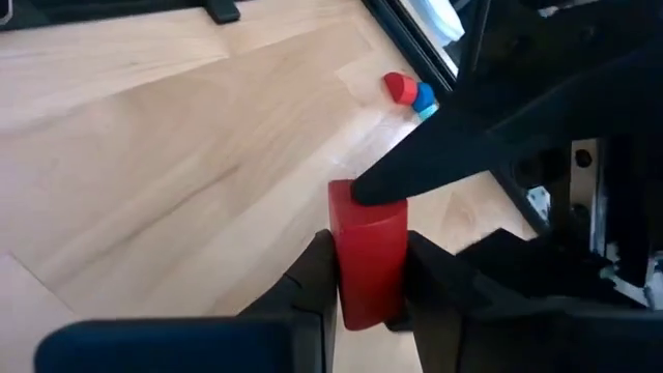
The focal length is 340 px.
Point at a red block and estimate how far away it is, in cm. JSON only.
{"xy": [369, 227], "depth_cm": 8.2}
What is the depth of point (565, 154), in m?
0.121
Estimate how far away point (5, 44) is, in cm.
15.1
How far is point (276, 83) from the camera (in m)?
0.267
